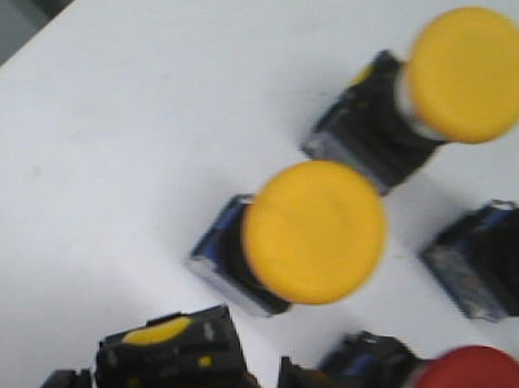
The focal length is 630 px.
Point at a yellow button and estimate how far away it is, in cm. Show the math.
Pixel: (471, 65)
Opposite edges: (441, 134), (501, 15)
Size in pixels = sqrt((501 - 441)^2 + (134 - 15)^2) = 133 px
Real size: about 3.6 cm
Distance from the camera = focal length * real size / size in pixels = 630 * 3.6 / 133 = 17.1 cm
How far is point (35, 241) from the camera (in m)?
0.22
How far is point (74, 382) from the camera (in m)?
0.12
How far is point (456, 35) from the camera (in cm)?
17.2
